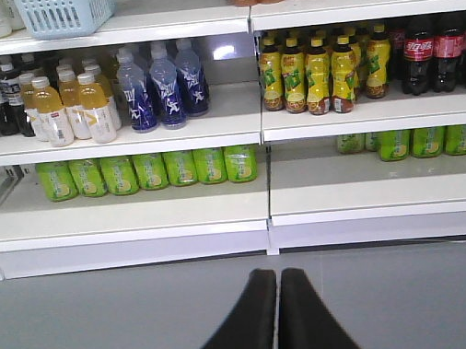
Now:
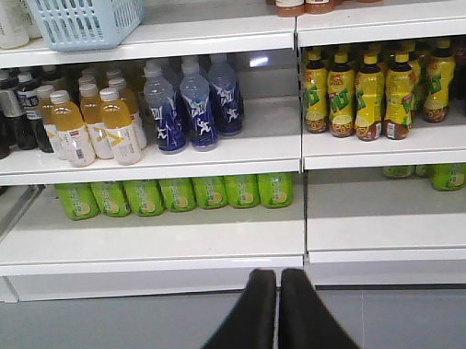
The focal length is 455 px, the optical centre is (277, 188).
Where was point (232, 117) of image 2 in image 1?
[198, 99]
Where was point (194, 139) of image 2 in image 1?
[165, 119]
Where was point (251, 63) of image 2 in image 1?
[215, 56]
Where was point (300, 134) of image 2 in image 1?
[260, 112]
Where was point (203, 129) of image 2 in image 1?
[173, 109]
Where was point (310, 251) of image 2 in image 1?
[273, 216]
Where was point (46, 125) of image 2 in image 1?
[28, 110]
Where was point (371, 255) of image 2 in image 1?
[327, 216]
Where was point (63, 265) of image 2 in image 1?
[47, 240]
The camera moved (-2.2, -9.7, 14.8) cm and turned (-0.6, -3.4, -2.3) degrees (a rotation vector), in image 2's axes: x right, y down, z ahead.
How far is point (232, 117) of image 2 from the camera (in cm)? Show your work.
In image 1: (198, 99)
Lens distortion: small
With the camera's turn undone = (198, 99) rotated by (0.6, 3.4, 2.3) degrees = (229, 92)
Parallax in y = 92 − 117 = -25 px
Pixels from centre = 92 − 188 = -96 px
Depth = (focal length × move down − pixels from centre × move ahead) / parallax = (455 × (-9.7) − (-96) × 14.8) / (-25) = (-4413.5 − (-1420.8)) / (-25) = -2992.7 / (-25) = 119.7 cm
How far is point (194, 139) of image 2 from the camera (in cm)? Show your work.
In image 1: (165, 119)
Lens distortion: small
With the camera's turn undone = (165, 119) rotated by (0.6, 3.4, 2.3) degrees = (196, 111)
Parallax in y = 111 − 139 = -28 px
Pixels from centre = 111 − 188 = -77 px
Depth = (focal length × move down − pixels from centre × move ahead) / parallax = (455 × (-9.7) − (-77) × 14.8) / (-28) = (-4413.5 − (-1139.6)) / (-28) = -3273.9 / (-28) = 116.9 cm
